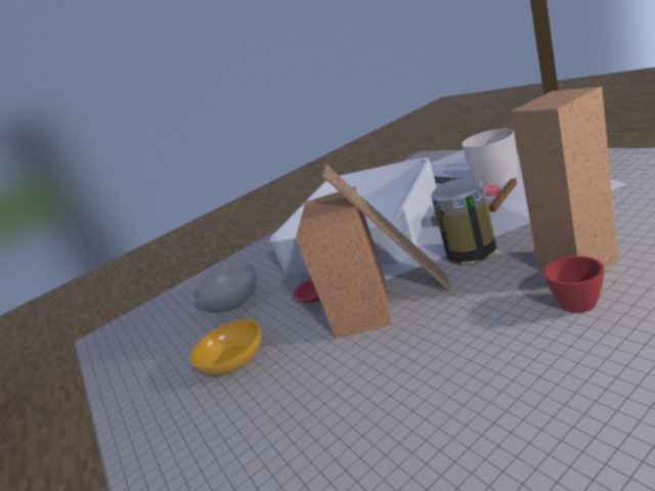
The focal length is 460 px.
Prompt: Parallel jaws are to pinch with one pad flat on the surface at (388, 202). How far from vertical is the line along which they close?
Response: Approx. 0°.

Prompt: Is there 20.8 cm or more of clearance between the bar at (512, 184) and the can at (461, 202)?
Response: No.

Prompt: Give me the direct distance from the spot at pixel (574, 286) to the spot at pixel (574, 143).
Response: Approx. 15.1 cm.

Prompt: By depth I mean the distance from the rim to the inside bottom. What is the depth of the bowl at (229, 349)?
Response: Approx. 2.8 cm.

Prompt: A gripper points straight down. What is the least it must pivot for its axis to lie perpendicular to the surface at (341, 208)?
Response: Approx. 0°.

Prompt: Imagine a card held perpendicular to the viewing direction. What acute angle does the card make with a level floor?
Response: Approx. 68°.

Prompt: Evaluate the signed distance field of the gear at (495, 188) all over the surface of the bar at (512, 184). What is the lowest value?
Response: Approx. 1.0 cm.

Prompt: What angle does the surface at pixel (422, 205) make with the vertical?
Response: Approx. 0°.

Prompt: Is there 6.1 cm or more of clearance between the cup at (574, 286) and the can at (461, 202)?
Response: Yes.

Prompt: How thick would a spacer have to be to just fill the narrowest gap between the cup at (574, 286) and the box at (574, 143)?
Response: Approx. 0.8 cm.

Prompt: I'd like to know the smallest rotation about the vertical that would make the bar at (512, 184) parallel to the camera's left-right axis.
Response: Approx. 52°.

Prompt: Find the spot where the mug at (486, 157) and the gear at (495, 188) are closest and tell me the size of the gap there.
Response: Approx. 1.8 cm.

